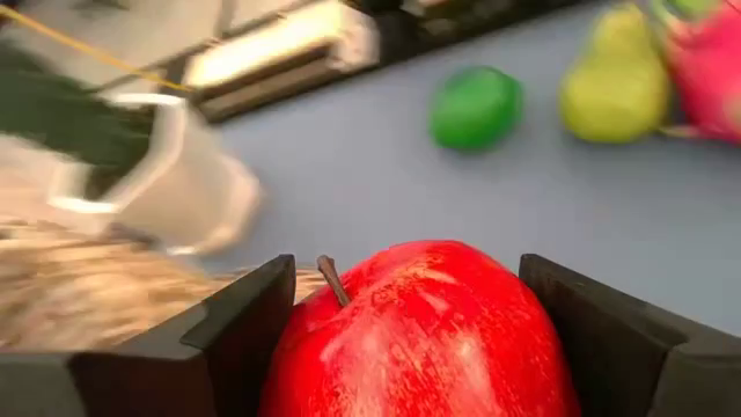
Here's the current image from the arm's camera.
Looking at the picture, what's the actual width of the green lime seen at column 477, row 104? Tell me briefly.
7.6 cm or so.
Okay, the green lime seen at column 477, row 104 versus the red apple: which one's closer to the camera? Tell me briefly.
The red apple.
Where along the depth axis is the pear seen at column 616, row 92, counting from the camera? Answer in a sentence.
Its depth is about 26.4 cm.
